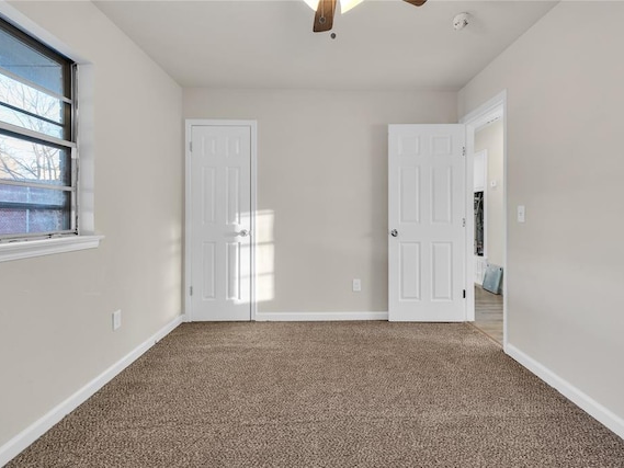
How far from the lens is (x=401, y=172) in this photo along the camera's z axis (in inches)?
130

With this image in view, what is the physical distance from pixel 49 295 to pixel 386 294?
8.95 ft

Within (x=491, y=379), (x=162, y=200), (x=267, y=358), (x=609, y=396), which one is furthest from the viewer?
(x=162, y=200)

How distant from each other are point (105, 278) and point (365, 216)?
2.30m

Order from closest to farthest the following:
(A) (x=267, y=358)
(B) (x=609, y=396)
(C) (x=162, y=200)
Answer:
(B) (x=609, y=396)
(A) (x=267, y=358)
(C) (x=162, y=200)

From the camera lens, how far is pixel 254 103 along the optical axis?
3412mm

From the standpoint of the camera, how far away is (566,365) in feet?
6.38

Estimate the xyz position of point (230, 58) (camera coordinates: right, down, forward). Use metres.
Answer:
(-0.66, -1.44, 2.76)

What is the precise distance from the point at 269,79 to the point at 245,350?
7.99ft

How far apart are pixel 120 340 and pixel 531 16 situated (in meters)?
3.50

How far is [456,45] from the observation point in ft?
8.17

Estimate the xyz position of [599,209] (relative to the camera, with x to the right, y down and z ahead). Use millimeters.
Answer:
(1523, -128, 1703)

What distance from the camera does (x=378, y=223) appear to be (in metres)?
3.44

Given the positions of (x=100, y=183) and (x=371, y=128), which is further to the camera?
(x=371, y=128)

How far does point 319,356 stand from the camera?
2.54 meters

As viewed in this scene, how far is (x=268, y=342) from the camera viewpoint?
2.86 metres

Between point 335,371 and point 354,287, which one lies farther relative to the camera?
point 354,287

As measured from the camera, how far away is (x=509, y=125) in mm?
2496

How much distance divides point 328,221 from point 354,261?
19.4 inches

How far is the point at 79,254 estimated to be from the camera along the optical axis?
198 cm

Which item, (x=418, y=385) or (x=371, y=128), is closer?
(x=418, y=385)

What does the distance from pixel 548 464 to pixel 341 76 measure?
3034mm

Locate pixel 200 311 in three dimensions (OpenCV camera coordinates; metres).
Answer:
(-1.14, 0.80, 3.46)
